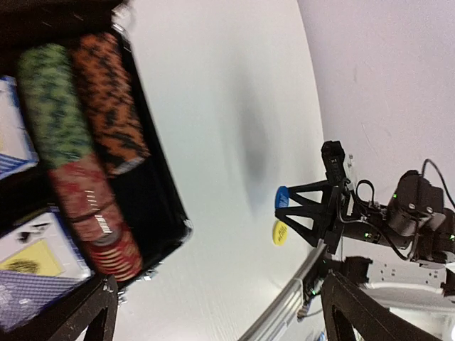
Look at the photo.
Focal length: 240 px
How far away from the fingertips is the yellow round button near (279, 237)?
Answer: 359 mm
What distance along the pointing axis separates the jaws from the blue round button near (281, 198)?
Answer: 237 mm
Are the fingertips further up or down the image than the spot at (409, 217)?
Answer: down
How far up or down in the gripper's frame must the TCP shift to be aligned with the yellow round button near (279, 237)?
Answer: down 214 mm
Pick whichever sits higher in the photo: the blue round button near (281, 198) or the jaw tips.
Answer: the blue round button near (281, 198)
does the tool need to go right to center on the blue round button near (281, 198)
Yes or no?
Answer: yes
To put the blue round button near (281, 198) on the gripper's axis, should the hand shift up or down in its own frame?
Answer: down
